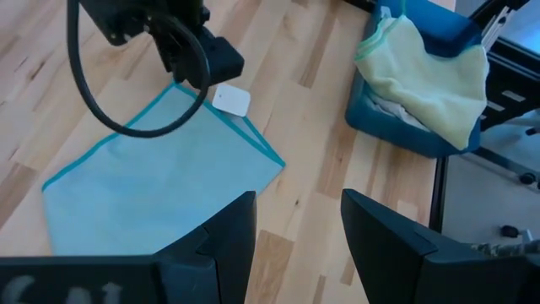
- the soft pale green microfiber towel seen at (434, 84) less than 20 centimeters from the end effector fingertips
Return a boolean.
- false
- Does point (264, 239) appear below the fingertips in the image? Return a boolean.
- true
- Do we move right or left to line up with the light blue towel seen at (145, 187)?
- left
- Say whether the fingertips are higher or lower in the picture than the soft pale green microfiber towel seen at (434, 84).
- lower
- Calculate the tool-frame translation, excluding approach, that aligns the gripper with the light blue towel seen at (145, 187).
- left by 16.6 centimeters, down by 9.5 centimeters
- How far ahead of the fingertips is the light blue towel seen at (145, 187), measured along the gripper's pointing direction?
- ~20.1 centimeters
